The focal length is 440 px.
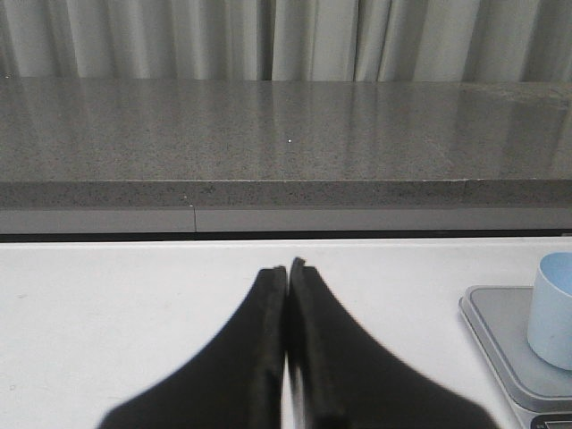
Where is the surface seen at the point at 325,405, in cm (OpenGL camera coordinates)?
(0.5, -3.0, -6.2)

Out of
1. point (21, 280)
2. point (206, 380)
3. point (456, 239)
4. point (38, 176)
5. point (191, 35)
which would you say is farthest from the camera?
point (191, 35)

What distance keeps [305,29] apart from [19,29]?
70.2cm

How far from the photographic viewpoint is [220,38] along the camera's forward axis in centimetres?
112.3

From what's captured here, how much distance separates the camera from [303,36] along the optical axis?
113.7cm

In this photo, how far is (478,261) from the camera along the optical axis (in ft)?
1.941

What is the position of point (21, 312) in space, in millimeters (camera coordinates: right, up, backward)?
(-294, -130, -489)

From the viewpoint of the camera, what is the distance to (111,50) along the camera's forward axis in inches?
44.90

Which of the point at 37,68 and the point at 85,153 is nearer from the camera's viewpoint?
the point at 85,153

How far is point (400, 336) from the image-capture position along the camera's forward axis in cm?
46.6

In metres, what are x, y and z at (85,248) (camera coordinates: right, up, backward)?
(-0.276, -0.073, -0.604)

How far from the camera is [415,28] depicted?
1148 mm

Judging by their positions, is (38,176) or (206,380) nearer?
(206,380)

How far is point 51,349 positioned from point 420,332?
1.247ft

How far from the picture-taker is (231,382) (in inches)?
2.65

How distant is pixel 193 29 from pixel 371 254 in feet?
2.512

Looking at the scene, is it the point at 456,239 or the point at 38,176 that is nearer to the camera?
the point at 38,176

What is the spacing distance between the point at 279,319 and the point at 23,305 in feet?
1.672

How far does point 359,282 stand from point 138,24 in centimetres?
87.0

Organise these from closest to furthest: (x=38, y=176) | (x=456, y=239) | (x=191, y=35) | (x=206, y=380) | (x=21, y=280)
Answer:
(x=206, y=380)
(x=21, y=280)
(x=38, y=176)
(x=456, y=239)
(x=191, y=35)

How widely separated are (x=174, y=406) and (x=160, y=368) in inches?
15.84

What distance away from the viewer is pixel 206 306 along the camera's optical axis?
0.504 meters

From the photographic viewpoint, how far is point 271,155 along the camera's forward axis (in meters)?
0.668
